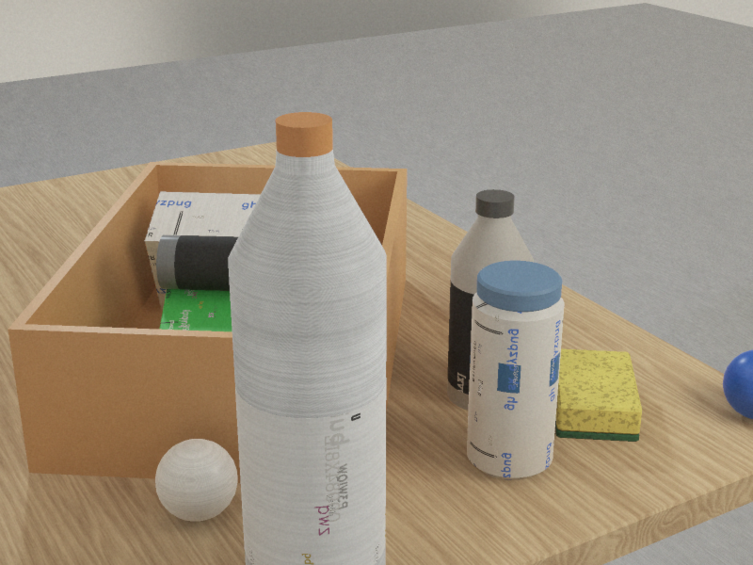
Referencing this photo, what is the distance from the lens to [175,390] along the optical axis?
81.0 centimetres

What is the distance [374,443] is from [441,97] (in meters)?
4.32

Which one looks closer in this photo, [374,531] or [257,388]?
[257,388]

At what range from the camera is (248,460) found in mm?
656

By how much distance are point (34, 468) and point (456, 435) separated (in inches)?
12.72

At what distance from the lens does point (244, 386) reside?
2.087 feet

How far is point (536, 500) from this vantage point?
0.82 meters

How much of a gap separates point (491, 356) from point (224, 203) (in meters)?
0.37

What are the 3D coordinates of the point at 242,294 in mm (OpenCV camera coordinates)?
(-72, 6, 610)

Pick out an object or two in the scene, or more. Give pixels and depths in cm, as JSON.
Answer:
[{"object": "bottle", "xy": [310, 362], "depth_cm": 60.9}, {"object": "sponge", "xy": [598, 396], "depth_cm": 89.6}]

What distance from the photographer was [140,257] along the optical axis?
109.4 centimetres

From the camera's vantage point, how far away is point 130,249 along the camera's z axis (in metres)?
1.06

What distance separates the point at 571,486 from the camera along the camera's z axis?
0.83 m

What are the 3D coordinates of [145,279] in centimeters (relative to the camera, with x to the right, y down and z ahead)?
(-22.7, -0.3, 111.3)

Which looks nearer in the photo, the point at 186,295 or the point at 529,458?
the point at 529,458

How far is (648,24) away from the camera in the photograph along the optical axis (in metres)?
6.31

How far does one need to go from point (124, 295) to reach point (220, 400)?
27.5 cm

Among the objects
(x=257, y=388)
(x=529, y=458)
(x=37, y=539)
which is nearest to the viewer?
(x=257, y=388)
